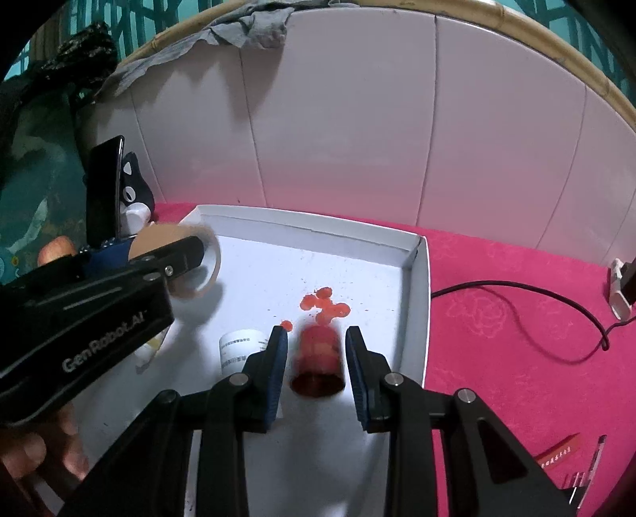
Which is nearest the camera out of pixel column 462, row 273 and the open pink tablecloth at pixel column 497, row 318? the open pink tablecloth at pixel column 497, row 318
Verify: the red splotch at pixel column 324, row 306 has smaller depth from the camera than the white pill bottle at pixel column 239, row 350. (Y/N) N
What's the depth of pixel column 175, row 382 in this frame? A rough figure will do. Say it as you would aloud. sixteen centimetres
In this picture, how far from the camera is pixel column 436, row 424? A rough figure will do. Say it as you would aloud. six centimetres
